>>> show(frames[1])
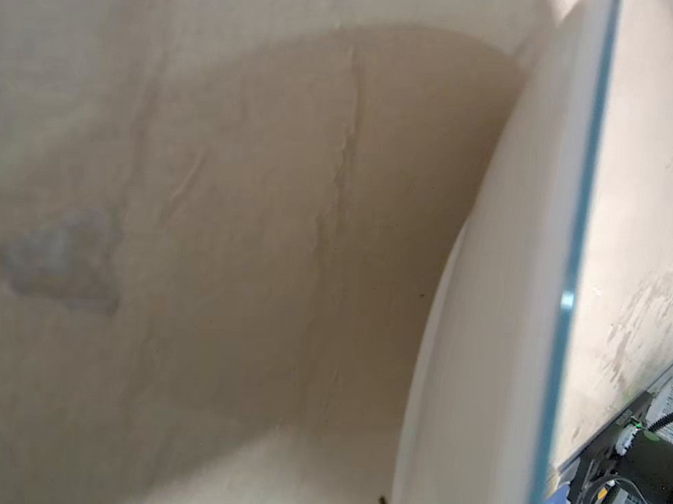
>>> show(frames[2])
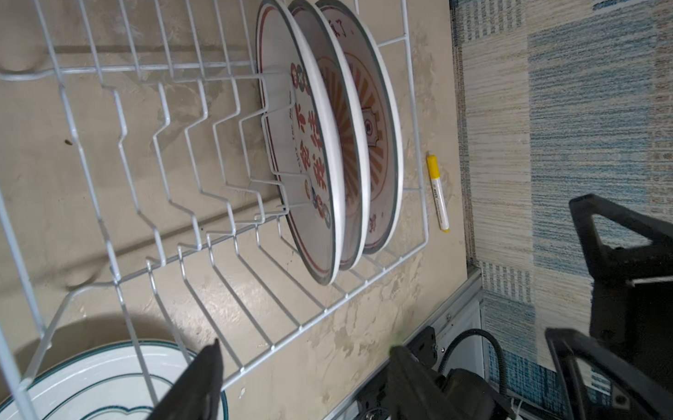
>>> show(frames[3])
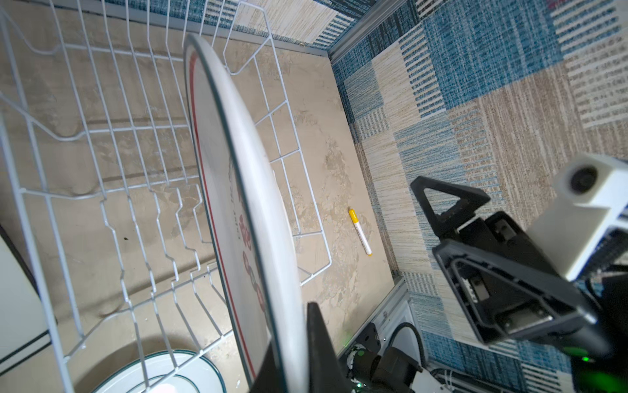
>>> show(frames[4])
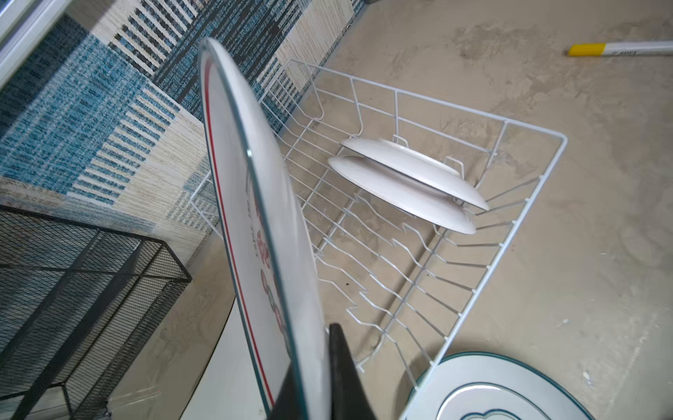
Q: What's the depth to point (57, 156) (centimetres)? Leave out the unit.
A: 34.7
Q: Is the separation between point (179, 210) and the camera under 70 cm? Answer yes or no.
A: Yes.
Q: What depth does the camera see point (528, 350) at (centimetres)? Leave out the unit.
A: 27.9
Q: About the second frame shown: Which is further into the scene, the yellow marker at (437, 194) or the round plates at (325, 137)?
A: yellow marker
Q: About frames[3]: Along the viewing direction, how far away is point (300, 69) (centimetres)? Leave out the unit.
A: 59.9
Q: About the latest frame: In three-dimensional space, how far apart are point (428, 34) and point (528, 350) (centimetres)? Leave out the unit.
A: 54.6
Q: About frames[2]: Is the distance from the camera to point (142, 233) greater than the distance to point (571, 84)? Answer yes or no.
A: No.
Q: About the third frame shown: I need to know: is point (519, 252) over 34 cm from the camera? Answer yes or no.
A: No.
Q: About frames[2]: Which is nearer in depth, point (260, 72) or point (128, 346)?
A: point (128, 346)
